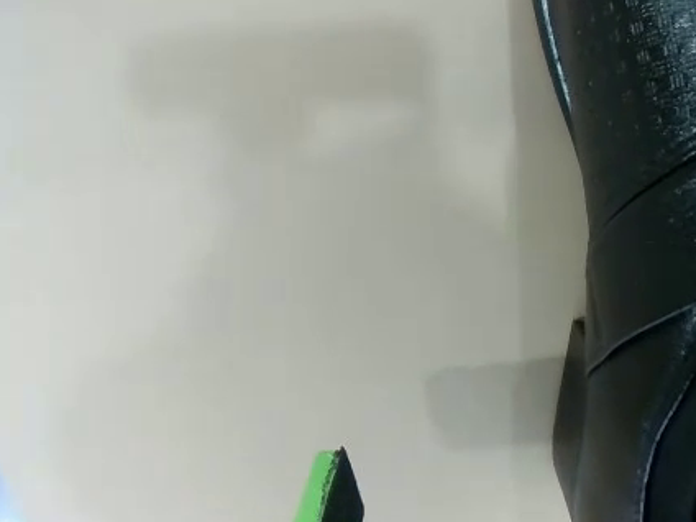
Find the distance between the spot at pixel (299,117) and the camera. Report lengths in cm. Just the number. 15.4
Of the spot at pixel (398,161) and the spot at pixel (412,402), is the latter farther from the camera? Yes
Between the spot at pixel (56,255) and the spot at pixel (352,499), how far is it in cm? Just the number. 11.2
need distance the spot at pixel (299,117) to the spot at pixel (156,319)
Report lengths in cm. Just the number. 7.3
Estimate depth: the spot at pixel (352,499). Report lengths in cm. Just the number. 13.1
